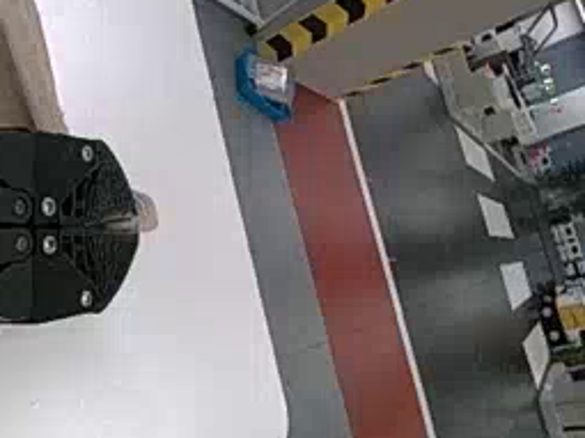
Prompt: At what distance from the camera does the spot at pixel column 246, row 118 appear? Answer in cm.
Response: 209.9 centimeters

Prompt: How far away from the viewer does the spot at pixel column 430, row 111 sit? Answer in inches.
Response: 208.8 inches

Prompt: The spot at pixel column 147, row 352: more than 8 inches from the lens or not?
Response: yes

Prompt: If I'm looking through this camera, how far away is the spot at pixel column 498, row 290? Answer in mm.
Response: 5458 millimeters

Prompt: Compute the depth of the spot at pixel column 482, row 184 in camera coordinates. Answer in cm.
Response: 668.6 centimeters

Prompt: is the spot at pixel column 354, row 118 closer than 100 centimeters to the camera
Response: no

